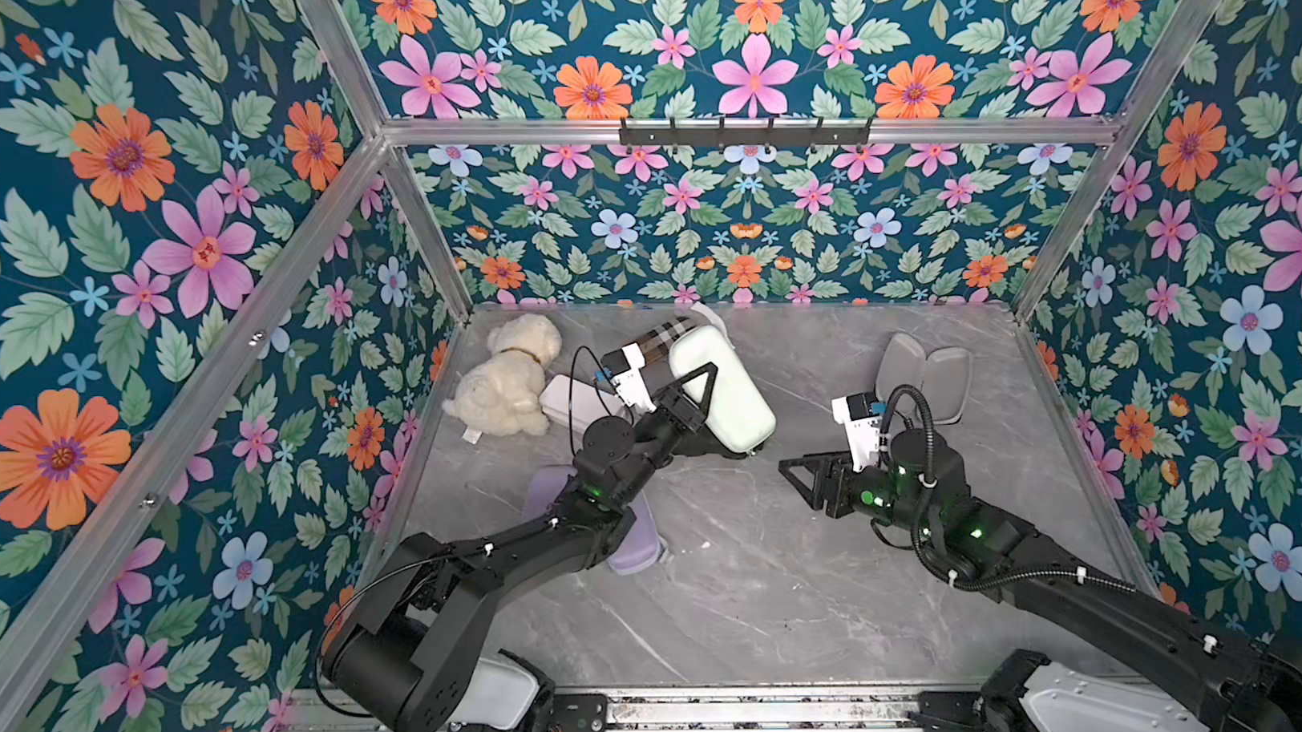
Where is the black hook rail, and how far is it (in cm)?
(771, 136), 94.3 cm
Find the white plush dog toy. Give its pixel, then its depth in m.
(498, 392), 0.981 m
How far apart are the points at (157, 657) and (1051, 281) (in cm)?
144.9
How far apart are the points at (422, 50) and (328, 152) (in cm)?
20.4
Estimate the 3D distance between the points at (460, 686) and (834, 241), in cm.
94.2
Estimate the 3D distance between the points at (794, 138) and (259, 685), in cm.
105.4
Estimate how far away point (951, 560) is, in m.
0.585
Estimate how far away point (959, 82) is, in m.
0.907
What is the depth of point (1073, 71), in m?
0.894
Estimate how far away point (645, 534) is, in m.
0.893
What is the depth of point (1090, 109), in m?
0.940
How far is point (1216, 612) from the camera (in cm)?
81.0
